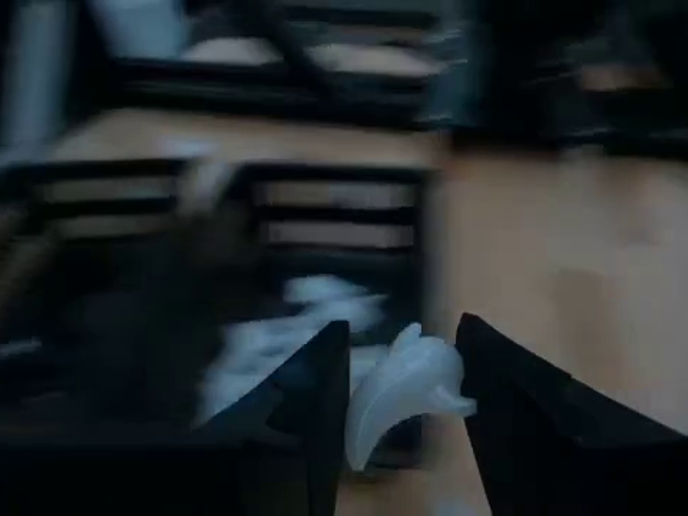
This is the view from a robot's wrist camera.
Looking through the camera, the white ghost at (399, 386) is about 9.8 centimetres away.
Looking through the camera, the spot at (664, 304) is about 24.0 centimetres away.
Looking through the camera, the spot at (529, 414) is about 6.8 centimetres away.
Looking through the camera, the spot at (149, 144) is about 38.5 centimetres away.
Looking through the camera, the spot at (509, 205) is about 30.6 centimetres away.
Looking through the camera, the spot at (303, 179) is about 25.4 centimetres away.
